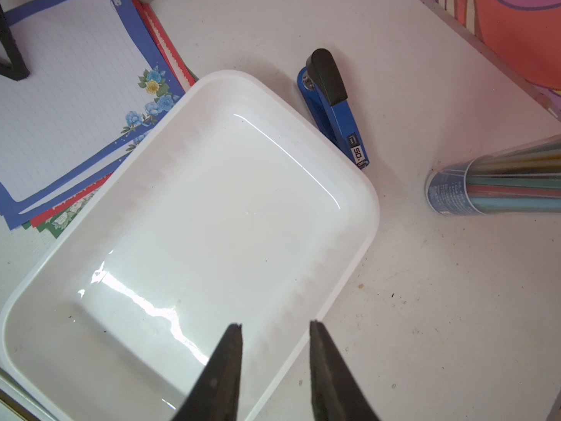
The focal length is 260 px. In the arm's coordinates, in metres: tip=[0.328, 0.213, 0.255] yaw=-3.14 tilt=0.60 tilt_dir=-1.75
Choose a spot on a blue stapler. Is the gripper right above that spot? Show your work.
Blue stapler: at (320, 84)
Going straight down, the gripper lands at: (256, 258)
Gap right in the image ≈ 0.071 m
Gap up in the image ≈ 0.199 m
Image right, in the arm's axes = (cos(yaw), sin(yaw)) = (cos(-3.14), sin(-3.14)) = (-1.000, -0.002)
Image up, in the arm's axes = (-sin(yaw), cos(yaw)) = (0.002, -1.000)
Move = gap right × image right + gap up × image up = 0.071 × (-1.000, -0.002) + 0.199 × (0.002, -1.000) = (-0.071, -0.199) m
Target = tip + move = (0.328, 0.213) + (-0.071, -0.199) = (0.257, 0.014) m
Length of the move = √((-0.071)² + (-0.199)²) = 0.211 m
Lined up (within 0.02 m)? 0.211 ≥ 0.02, so no
